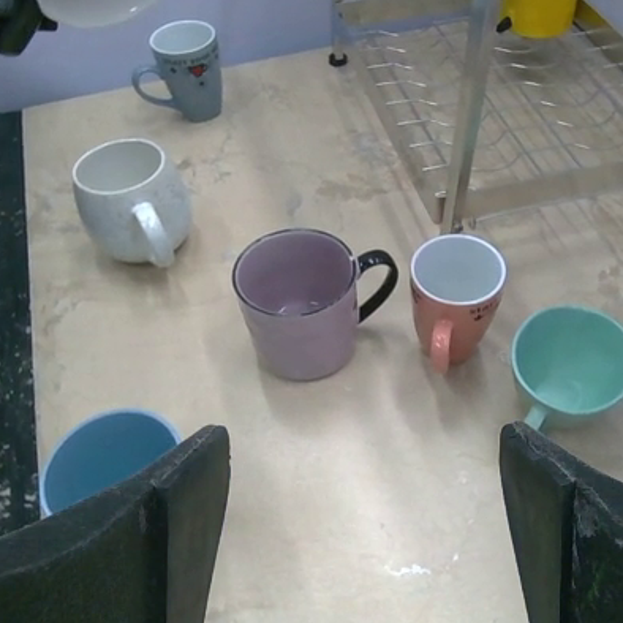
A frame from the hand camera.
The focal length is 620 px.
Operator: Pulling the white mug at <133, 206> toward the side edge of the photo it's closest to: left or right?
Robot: left
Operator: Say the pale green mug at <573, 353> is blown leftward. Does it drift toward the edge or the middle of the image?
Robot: the middle
